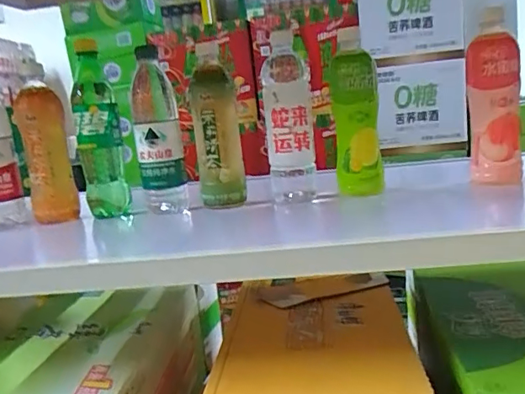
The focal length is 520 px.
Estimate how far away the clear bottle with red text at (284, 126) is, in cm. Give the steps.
Edges: (280, 30), (295, 202)
Physical size ≈ 22.7 cm
Apparent size = √((295 - 280)² + (202 - 30)²) = 173 px
Depth = focal length · physical size / apparent size = 520 · 22.7 / 173 = 68.2 cm
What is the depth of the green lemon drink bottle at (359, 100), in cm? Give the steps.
Edges: (350, 26), (363, 195)
Physical size ≈ 22.2 cm
Apparent size = √((363 - 350)² + (195 - 26)²) = 169 px
Depth = focal length · physical size / apparent size = 520 · 22.2 / 169 = 68.3 cm
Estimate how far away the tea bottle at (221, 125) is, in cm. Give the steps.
Edges: (205, 42), (225, 207)
Physical size ≈ 22.4 cm
Apparent size = √((225 - 205)² + (207 - 42)²) = 166 px
Depth = focal length · physical size / apparent size = 520 · 22.4 / 166 = 70.2 cm
